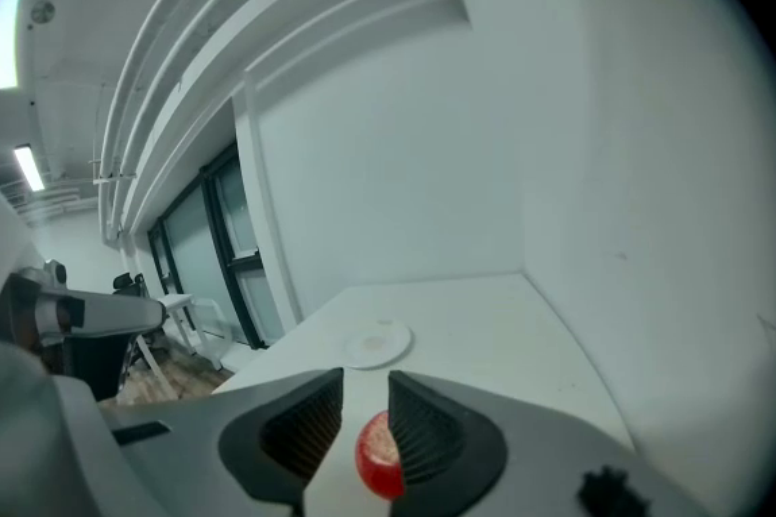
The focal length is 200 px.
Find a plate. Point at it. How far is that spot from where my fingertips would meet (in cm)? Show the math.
Where the fingertips would meet: pixel (353, 364), depth ~ 10.7 cm
Plate: pixel (377, 348), depth ~ 37.0 cm
Forward = object depth - fingertip depth = 37.0 - 10.7 = 26.3 cm
Right of the fingertips ~ 2.9 cm
Down from the fingertips ~ 9.9 cm
Distance = sqrt(forward**2 + right**2 + down**2) = sqrt(26.3**2 + 2.9**2 + 9.9**2) = 28.3 cm
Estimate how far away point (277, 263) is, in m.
0.894
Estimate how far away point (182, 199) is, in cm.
173.2
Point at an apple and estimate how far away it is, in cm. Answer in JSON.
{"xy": [377, 456], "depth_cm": 12.8}
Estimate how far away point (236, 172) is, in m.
1.314
